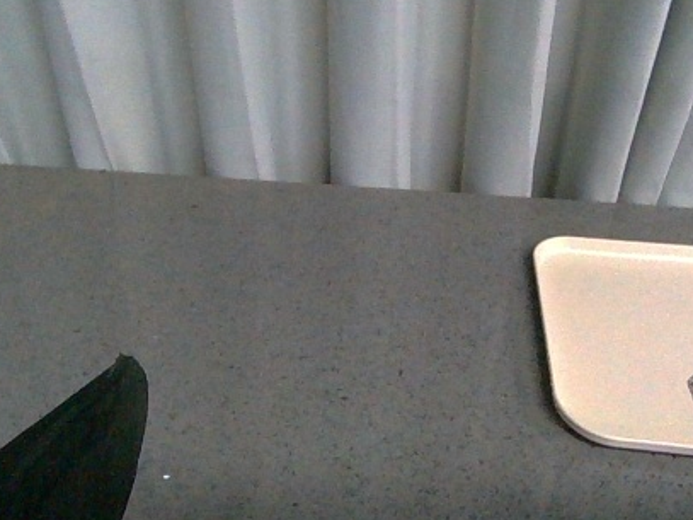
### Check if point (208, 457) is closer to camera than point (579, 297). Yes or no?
yes

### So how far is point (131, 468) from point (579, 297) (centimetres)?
47.3

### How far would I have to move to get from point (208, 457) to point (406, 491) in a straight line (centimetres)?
11.3

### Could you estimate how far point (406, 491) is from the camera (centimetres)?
36.9

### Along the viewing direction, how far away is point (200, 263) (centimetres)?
56.5

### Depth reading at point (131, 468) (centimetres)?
9.6

